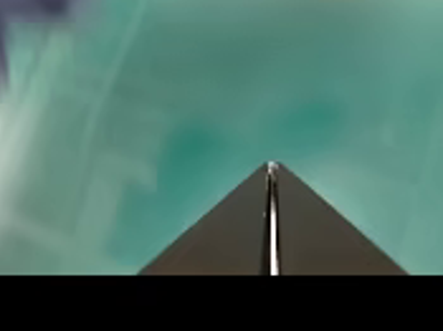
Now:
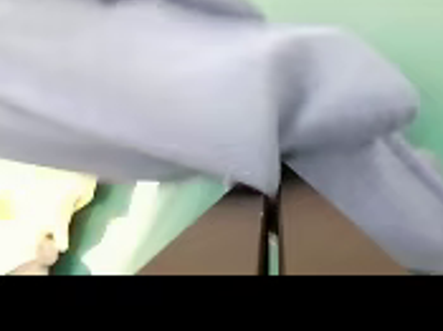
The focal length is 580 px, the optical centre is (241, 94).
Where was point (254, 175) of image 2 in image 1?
moved
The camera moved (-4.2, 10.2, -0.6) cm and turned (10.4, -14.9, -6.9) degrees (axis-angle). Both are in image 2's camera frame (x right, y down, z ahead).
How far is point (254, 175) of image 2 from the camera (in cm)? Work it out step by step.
Same point in image 1: it moved, so can't triangulate
Depth ≈ 14.8 cm
